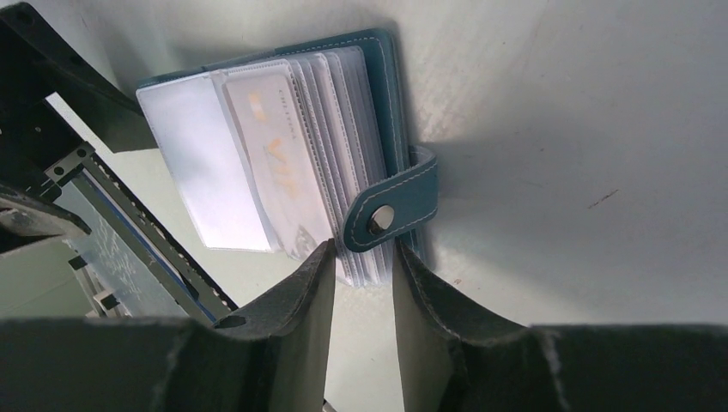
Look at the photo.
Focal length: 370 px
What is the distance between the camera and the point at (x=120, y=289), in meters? About 0.689 meters
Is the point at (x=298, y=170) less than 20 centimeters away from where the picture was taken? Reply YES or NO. YES
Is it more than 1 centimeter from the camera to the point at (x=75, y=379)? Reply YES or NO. YES
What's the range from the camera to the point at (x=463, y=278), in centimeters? About 15.2 centimeters
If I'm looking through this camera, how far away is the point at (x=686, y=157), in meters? About 0.088 meters
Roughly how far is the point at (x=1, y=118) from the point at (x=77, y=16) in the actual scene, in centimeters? About 9.1 centimeters
